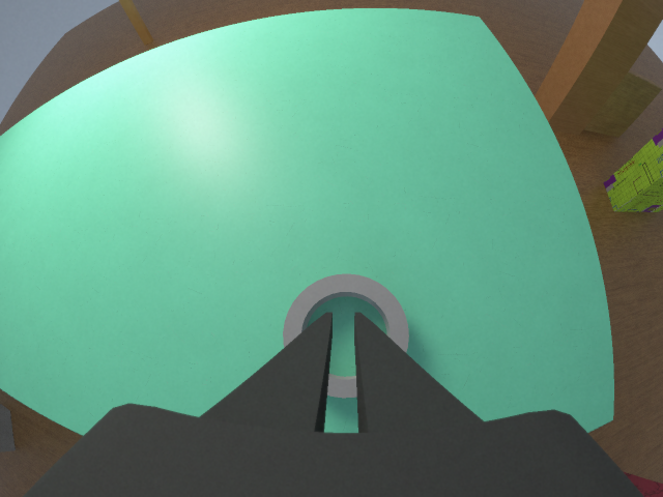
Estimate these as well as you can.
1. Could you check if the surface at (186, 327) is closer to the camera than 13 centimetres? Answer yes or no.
No
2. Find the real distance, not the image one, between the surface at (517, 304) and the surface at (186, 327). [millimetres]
~344 millimetres
